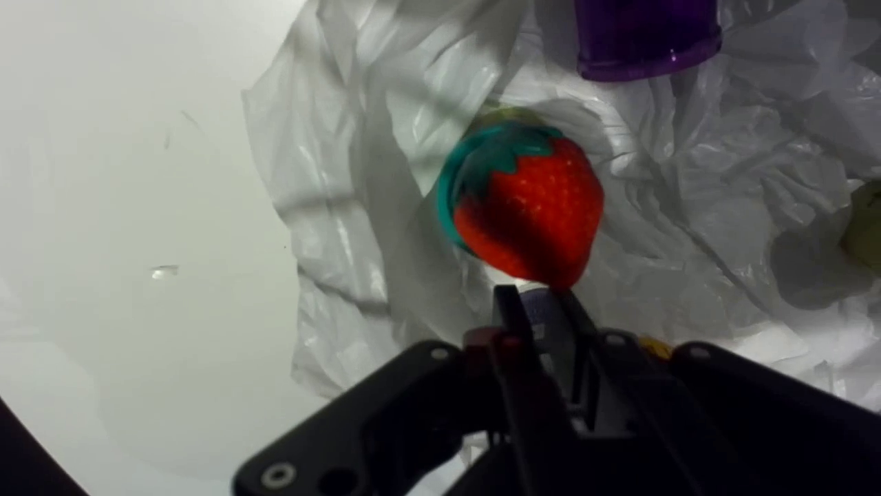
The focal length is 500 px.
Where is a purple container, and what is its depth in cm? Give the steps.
Location: (647, 37)
Edge pixels: (577, 41), (721, 41)
Apparent size = 721 - 577 = 144 px
Actual size ≈ 4.5 cm
Distance = focal length × actual size / apparent size = 500 × 4.5 / 144 = 15.6 cm
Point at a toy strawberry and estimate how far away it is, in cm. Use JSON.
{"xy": [540, 207], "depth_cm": 13.8}
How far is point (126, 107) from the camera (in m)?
0.223
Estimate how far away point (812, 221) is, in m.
0.211
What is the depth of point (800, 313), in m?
0.235
